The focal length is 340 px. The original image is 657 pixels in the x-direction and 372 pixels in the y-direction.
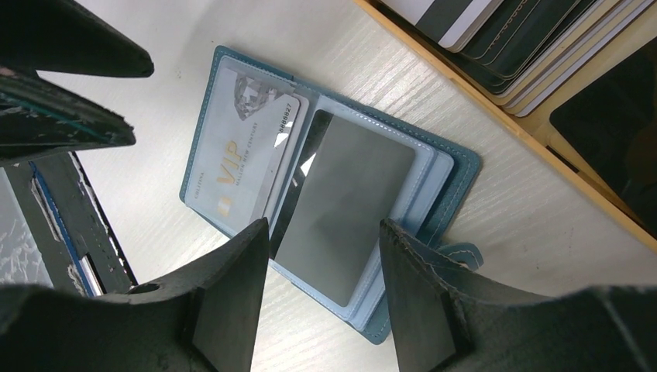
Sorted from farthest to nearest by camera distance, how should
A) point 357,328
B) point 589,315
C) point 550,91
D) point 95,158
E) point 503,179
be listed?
1. point 95,158
2. point 357,328
3. point 503,179
4. point 550,91
5. point 589,315

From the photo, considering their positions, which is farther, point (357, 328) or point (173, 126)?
point (173, 126)

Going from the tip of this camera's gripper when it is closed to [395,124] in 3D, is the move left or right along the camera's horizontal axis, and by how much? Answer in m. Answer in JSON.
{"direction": "right", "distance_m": 0.033}

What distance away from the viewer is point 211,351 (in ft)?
0.252

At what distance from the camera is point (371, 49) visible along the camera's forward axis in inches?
6.19

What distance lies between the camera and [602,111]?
103 millimetres

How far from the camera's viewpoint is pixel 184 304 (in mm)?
63

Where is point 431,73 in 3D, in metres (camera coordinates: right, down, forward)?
(0.045, -0.050, 0.145)

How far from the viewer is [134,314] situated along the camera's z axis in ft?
0.153

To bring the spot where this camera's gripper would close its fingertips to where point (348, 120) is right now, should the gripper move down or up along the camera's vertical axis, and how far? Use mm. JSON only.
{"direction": "up", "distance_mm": 48}

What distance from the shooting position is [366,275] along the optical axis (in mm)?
155

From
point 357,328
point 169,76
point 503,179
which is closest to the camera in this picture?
point 503,179

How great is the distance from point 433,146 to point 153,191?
20.2cm

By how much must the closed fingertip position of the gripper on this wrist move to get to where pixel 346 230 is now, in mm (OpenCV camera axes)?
(11, 4, 9)

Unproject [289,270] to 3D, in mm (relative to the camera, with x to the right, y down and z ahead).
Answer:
(-20, 44, 177)

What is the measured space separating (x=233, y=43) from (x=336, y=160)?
100 millimetres

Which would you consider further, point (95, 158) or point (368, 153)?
point (95, 158)

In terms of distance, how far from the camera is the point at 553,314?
0.133ft

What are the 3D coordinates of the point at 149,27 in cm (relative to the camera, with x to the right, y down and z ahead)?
(-12.4, -11.1, 23.1)

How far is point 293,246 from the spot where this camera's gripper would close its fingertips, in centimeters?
3.3

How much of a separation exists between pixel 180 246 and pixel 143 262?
4.9 cm

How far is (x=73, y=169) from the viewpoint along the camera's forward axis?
29.6cm

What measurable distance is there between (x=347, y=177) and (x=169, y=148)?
0.467 ft

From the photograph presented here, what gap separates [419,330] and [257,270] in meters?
0.062

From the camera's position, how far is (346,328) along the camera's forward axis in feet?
0.584

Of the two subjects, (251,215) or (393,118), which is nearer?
(393,118)
